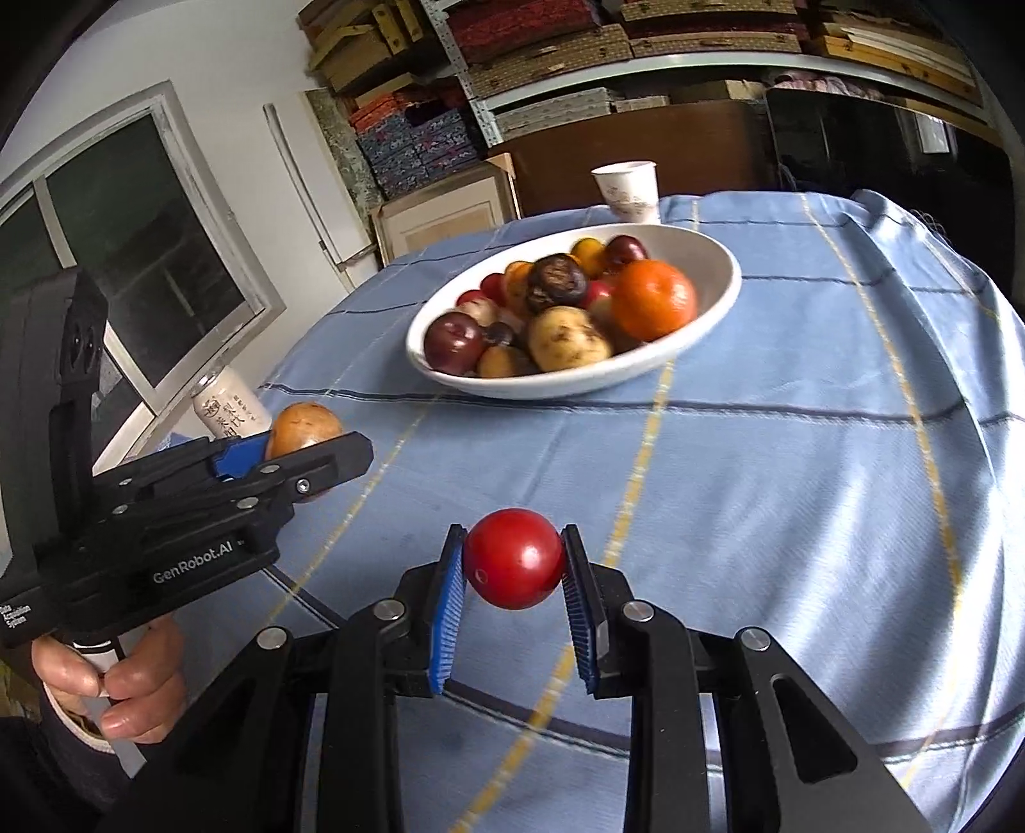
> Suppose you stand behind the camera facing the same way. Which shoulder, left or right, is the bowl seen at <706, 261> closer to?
Right.
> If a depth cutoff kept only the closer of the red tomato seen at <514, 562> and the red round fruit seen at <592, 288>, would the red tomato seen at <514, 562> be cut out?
No.
